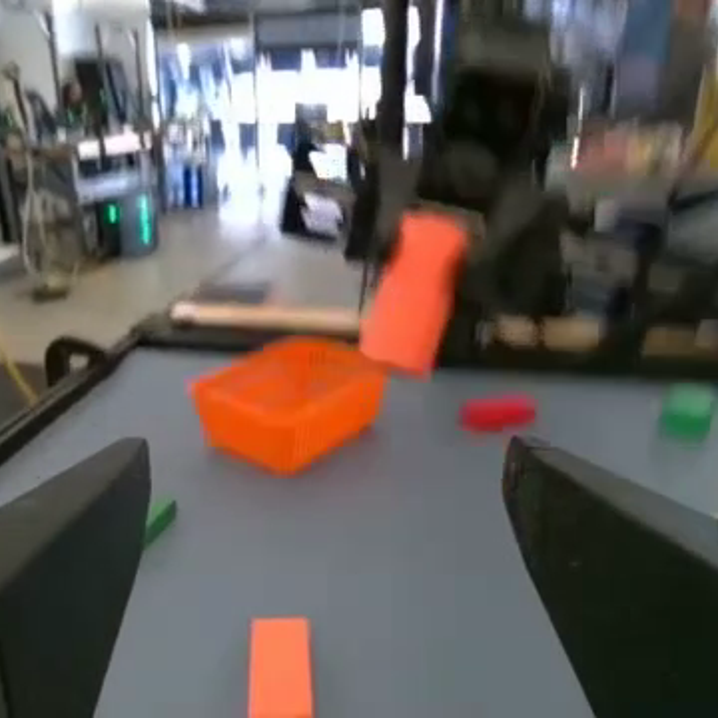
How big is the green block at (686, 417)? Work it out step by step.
Actual size ≈ 4.8 cm
Edge pixels: (682, 438), (693, 385)
Size in the image = sqrt((693 - 682)^2 + (438 - 385)^2) = 54 px
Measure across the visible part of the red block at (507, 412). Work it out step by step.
Actual size ≈ 6.5 cm
Edge pixels: (463, 412), (535, 412)
Size in the image = 535 - 463 = 72 px
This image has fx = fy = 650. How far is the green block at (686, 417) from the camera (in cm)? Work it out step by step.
Distance from the camera = focal length * actual size / size in the image = 650 * 4.8 / 54 = 57.8 cm
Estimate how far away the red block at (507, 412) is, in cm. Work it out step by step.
Distance from the camera = focal length * actual size / size in the image = 650 * 6.5 / 72 = 58.7 cm
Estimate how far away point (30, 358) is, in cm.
316.5
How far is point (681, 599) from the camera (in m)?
0.066
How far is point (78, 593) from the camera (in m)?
0.077
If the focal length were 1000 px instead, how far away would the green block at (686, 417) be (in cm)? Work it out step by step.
Distance from the camera = focal length * actual size / size in the image = 1000 * 4.8 / 54 = 88.9 cm
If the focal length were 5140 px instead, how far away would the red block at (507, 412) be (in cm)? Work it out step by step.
Distance from the camera = focal length * actual size / size in the image = 5140 * 6.5 / 72 = 464.0 cm
